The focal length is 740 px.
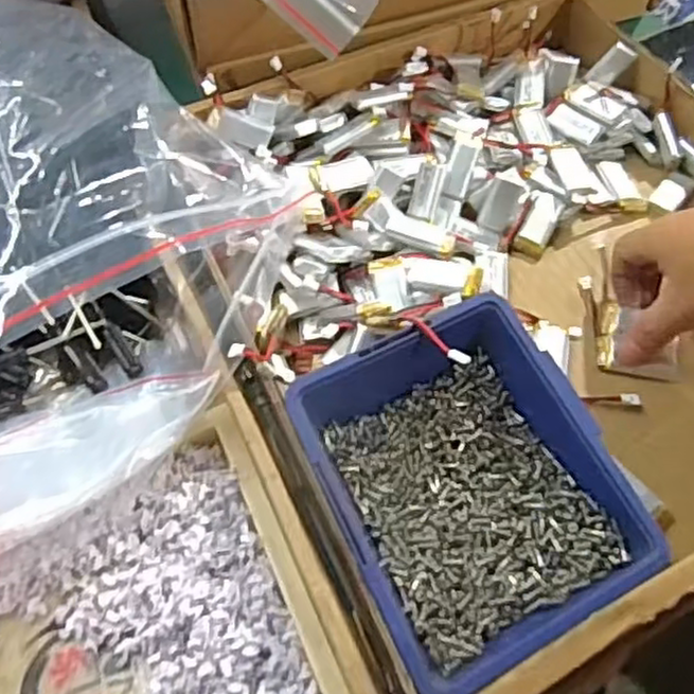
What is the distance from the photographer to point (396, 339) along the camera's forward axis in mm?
368

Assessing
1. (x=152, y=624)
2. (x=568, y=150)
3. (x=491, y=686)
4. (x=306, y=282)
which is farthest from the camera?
(x=568, y=150)

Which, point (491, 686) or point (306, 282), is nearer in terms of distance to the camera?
point (491, 686)

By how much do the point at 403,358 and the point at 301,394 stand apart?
65mm

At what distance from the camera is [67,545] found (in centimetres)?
37.5

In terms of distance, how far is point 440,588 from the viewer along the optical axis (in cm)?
35.4

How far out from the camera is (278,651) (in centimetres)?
34.9

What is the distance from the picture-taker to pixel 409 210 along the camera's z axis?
0.465m

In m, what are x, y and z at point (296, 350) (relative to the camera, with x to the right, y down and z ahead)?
(-0.029, -0.002, 0.432)

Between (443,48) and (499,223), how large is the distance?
0.499ft

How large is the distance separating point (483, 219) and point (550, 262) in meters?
0.050

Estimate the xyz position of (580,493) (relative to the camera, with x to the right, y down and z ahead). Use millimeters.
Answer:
(107, 63, 365)

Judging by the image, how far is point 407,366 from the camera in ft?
1.294

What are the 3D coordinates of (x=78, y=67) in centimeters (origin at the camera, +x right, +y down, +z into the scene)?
(-14.0, -14.6, 36.5)

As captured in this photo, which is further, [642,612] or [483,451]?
[483,451]

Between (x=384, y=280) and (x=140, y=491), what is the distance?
0.165 m

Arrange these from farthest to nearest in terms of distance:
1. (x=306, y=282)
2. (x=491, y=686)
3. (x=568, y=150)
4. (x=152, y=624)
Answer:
(x=568, y=150) → (x=306, y=282) → (x=152, y=624) → (x=491, y=686)

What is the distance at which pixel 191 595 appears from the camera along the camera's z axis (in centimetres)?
36.2

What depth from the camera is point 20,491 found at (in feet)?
1.211

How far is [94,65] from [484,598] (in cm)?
31.7

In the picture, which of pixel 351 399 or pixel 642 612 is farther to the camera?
pixel 351 399

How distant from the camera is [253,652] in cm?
34.8

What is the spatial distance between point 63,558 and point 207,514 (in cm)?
6.9
